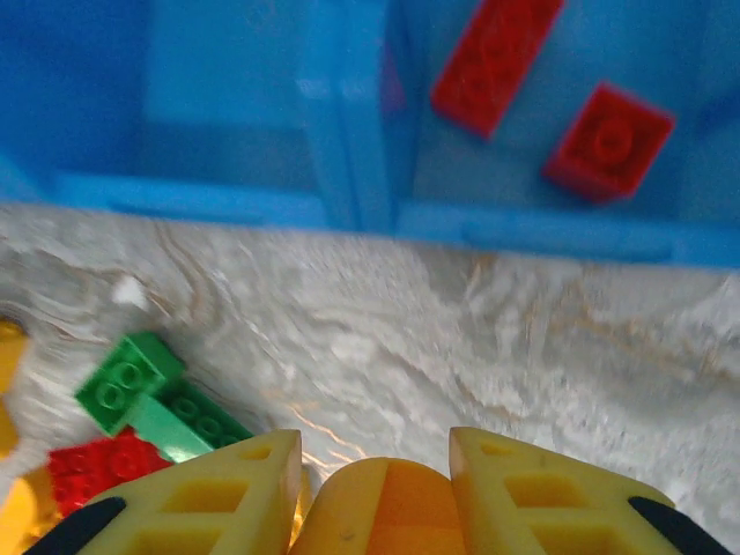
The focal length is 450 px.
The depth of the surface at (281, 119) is 0.236m.
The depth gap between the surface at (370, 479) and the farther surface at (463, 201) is 0.129m.
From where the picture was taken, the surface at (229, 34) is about 0.239m away.
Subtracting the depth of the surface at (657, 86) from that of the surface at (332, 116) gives -0.078m.
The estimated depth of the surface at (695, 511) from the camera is 0.213m.
